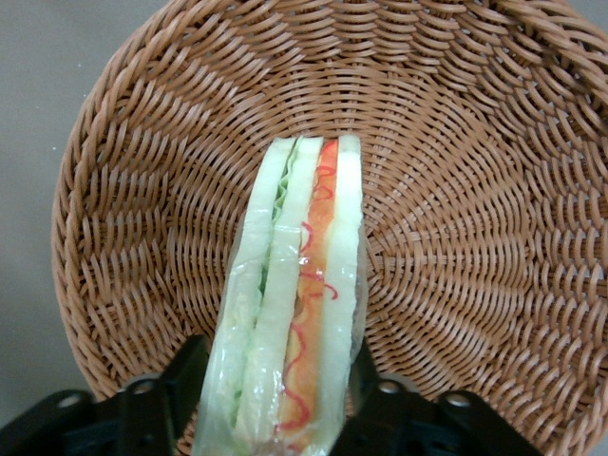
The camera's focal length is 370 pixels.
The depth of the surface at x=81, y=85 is 22.3 centimetres.
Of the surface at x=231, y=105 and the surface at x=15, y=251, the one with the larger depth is the surface at x=15, y=251.
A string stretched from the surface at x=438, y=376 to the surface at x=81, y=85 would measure 28.0 centimetres.
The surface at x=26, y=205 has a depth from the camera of 23.6 centimetres.
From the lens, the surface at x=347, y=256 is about 14.8 centimetres away.
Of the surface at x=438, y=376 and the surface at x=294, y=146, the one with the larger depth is the surface at x=438, y=376.
